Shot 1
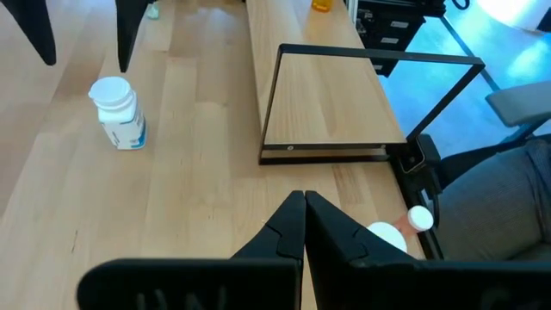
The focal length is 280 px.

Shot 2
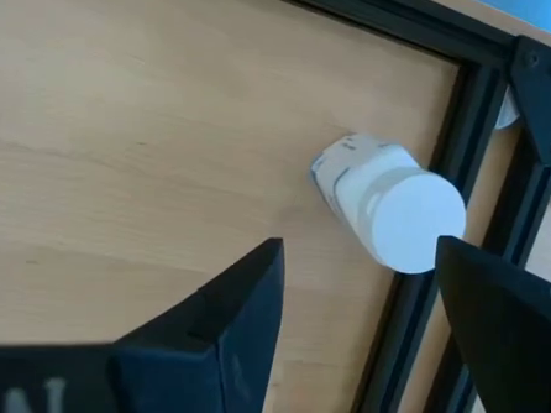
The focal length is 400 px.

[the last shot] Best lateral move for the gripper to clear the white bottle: left.
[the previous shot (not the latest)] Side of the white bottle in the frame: left.
